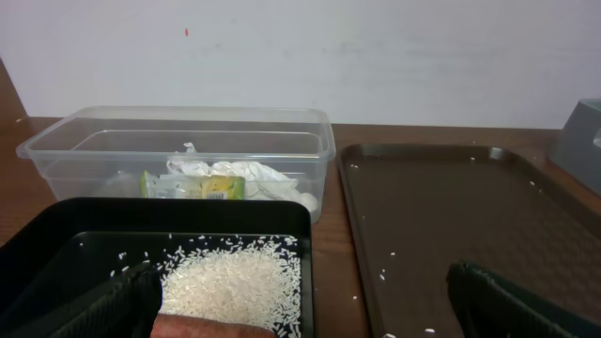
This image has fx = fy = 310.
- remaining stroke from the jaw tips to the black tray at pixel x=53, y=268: 15.1 centimeters
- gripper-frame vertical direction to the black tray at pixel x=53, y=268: down
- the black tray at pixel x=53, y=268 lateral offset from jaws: left 24.4 centimeters
